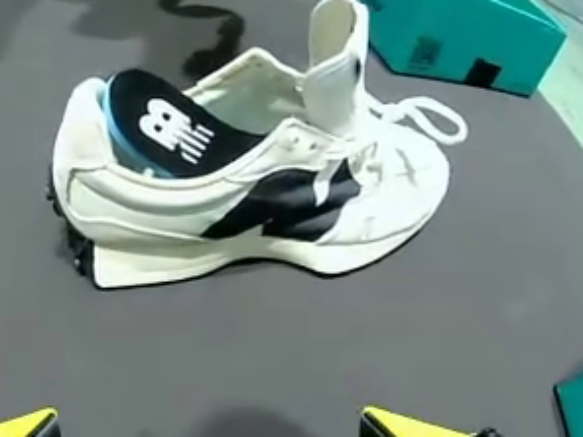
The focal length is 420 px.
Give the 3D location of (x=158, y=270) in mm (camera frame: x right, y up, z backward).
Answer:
(-83, -32, -252)

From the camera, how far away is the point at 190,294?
0.262 m

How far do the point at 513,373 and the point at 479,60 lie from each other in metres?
0.413

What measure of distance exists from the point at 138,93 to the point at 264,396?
187mm

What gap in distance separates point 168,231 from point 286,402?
12.4 cm

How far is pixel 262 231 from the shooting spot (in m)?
0.257

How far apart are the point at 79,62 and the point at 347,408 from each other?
421 mm

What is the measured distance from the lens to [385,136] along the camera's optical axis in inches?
10.94

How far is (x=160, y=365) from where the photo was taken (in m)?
0.228

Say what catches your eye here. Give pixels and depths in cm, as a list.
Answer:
- shoe (239, 189): 21.5 cm

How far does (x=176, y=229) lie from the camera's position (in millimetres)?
224

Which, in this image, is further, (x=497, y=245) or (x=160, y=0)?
(x=160, y=0)

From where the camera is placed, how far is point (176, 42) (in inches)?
17.45

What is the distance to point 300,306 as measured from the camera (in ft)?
0.904

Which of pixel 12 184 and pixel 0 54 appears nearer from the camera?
pixel 12 184

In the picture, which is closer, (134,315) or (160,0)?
(134,315)

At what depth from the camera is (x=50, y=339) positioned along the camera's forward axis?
218mm

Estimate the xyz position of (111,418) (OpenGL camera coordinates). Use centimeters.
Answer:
(-10.0, -11.3, -20.1)
